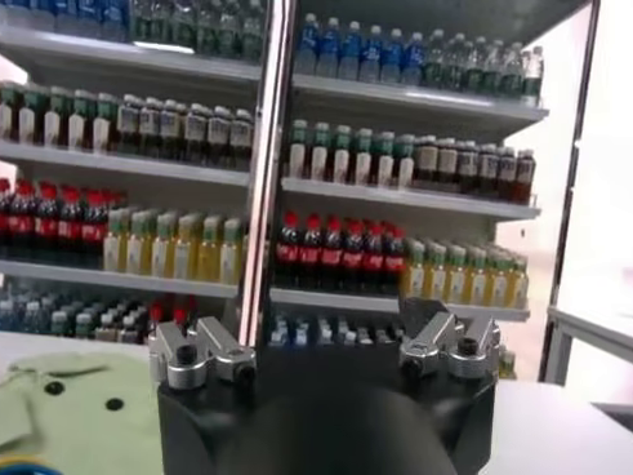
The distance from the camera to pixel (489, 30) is 1.58 m.
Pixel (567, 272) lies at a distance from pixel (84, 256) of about 2.14 m.
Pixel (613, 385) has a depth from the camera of 2.15 m.
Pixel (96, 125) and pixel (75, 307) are 0.61 m apart.
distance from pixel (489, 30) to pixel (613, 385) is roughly 1.87 m
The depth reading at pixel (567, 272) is 2.11 m.
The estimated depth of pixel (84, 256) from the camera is 1.38 m.
